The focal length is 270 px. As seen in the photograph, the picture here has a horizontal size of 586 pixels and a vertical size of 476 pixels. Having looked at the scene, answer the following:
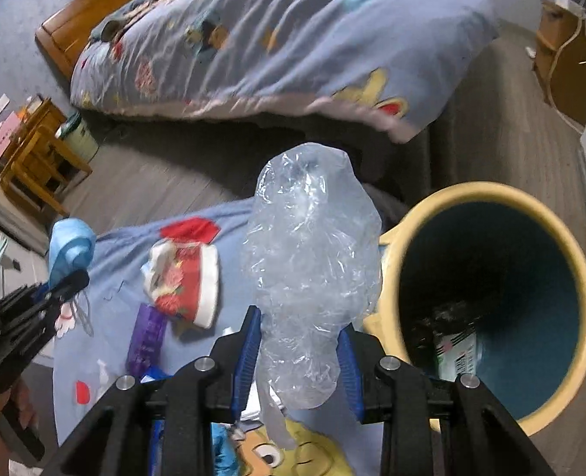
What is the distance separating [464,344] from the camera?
318mm

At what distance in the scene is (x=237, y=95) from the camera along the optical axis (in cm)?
42.7

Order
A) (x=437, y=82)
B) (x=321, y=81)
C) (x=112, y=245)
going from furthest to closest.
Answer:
(x=112, y=245)
(x=321, y=81)
(x=437, y=82)

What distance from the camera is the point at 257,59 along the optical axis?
1.213 feet

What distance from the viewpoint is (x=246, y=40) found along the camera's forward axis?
36.2 centimetres

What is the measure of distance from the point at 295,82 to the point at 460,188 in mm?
233

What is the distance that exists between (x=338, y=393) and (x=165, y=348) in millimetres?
198

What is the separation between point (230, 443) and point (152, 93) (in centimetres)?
85.3

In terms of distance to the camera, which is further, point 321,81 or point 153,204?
point 153,204

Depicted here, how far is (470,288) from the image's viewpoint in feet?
1.110

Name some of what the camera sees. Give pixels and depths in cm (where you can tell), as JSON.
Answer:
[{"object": "crinkled clear plastic bag", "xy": [314, 270]}, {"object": "cartoon-print blue cloth", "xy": [136, 244], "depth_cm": 33.6}, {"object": "cream-rimmed teal bin", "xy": [578, 270]}]

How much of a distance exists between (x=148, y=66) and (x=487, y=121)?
104.9 centimetres

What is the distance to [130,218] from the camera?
763mm

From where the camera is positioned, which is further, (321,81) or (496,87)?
(496,87)

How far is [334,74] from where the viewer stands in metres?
0.239

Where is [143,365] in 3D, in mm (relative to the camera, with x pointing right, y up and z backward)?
(-169, -141, -240)

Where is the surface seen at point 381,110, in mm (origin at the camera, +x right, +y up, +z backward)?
(77, 114, -208)

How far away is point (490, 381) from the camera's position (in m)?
0.275
